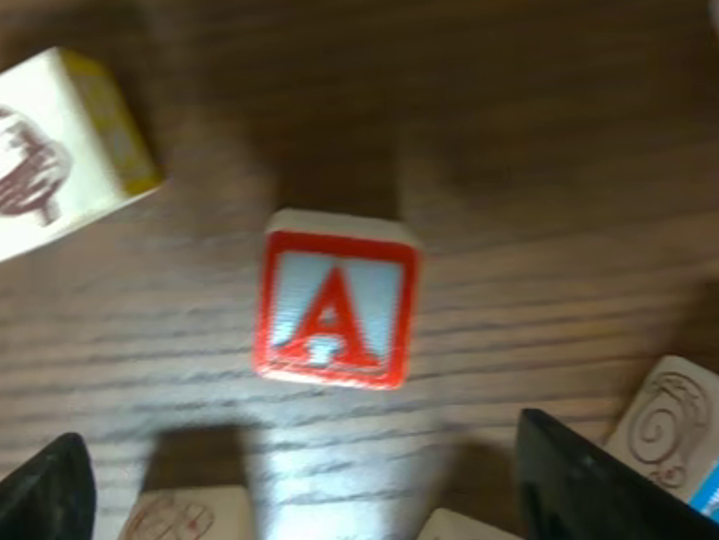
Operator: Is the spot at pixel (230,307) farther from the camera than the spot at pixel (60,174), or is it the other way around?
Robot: spot at pixel (230,307)
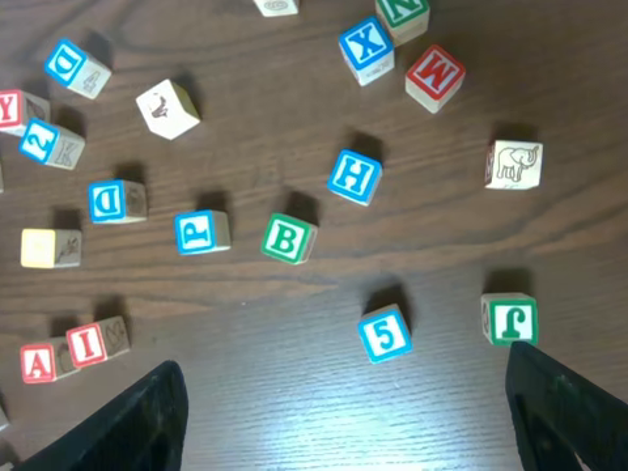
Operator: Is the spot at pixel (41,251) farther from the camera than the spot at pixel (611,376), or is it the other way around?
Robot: spot at pixel (41,251)
